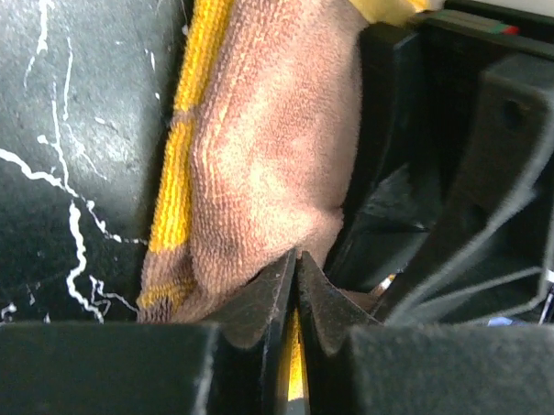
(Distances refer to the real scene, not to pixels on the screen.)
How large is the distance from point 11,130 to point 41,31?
21 millimetres

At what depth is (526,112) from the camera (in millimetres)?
91

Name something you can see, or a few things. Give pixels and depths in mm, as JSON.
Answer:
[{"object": "brown towel", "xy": [266, 162], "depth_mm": 126}]

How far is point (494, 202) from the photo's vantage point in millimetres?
106

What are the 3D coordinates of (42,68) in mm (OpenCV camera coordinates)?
(-49, -29, 85)

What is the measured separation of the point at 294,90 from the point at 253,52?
0.072 feet

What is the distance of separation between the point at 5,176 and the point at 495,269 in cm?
14.0

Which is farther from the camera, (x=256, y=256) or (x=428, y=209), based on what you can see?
(x=428, y=209)

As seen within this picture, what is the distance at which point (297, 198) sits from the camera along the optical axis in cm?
13.9

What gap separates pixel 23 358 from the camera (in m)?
0.033

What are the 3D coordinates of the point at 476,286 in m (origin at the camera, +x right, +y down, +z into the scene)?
(0.067, 0.026, 0.128)

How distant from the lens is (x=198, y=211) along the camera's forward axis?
0.371 ft

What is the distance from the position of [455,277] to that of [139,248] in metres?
0.100

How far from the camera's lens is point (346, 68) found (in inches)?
5.33

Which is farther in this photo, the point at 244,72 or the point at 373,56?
the point at 373,56

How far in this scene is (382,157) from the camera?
5.52 inches

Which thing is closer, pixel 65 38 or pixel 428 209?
pixel 65 38

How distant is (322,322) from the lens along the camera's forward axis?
82 millimetres
